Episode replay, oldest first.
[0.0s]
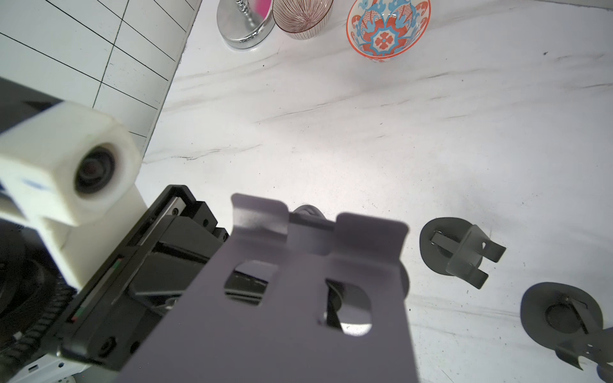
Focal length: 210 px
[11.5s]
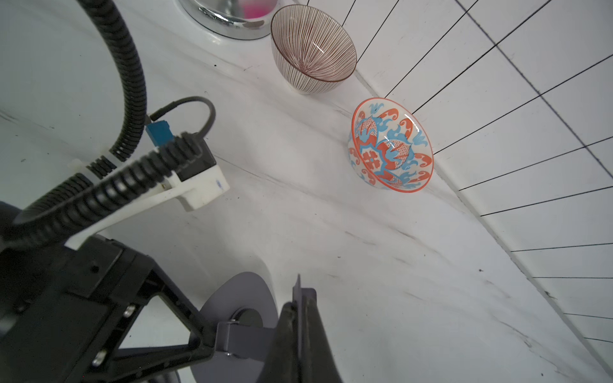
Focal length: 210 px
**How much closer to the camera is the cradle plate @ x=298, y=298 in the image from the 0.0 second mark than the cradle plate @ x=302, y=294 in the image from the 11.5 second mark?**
3.9 centimeters

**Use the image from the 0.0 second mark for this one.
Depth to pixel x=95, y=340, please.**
about 9.7 centimeters

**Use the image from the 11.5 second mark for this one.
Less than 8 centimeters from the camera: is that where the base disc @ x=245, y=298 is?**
no

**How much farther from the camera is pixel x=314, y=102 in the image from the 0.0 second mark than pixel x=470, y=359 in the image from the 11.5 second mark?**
15.3 centimeters

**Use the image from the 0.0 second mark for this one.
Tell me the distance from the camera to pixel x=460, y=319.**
about 32.2 centimeters

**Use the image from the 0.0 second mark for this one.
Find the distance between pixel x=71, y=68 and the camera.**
about 43.5 centimeters

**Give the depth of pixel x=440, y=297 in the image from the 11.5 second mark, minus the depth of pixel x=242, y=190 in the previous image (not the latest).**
-17.1 centimeters

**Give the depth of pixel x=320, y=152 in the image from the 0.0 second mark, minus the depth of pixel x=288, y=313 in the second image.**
32.8 centimeters

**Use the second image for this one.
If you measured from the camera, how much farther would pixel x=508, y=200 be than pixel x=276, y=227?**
about 10.2 centimeters

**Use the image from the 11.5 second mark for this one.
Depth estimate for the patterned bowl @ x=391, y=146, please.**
about 31.1 centimeters

